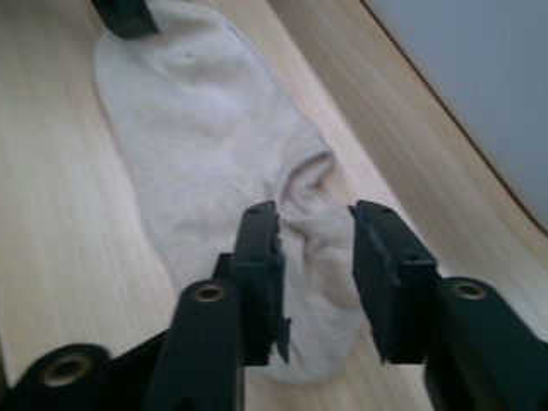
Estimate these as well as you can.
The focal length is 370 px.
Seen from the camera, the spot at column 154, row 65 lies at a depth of 19.6 cm.
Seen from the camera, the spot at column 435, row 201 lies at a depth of 16.3 cm.
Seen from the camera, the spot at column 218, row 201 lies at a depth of 16.9 cm.
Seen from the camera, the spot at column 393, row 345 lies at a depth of 7.2 cm.
